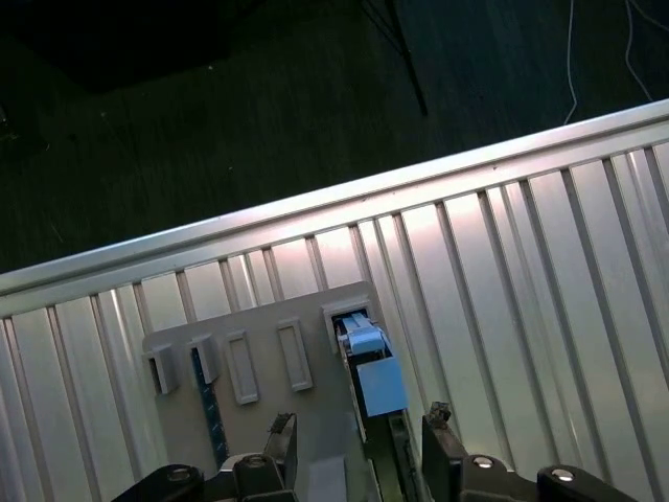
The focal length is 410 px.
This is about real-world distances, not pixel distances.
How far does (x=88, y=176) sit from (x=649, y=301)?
4.241ft

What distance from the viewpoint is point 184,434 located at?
0.348 meters

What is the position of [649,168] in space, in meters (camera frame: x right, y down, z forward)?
(0.286, -0.079, 0.371)

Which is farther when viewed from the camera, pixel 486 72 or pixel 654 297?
pixel 486 72

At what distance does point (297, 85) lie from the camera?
1.189 m

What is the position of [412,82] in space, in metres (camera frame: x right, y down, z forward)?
(0.225, -0.503, 1.193)

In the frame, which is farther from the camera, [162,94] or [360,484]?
[162,94]

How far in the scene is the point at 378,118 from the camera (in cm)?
118.5

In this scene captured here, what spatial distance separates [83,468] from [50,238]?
102.0 cm

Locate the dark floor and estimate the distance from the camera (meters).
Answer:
(210,105), 1.181 meters

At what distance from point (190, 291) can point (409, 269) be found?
7.62 inches

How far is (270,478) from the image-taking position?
0.102 m

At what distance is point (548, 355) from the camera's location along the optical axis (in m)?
0.363

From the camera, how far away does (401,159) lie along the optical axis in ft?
3.854

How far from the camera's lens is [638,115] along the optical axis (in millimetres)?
372

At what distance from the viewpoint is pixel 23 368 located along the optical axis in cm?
35.7

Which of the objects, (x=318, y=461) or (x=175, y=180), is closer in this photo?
(x=318, y=461)

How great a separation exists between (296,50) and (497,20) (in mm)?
606
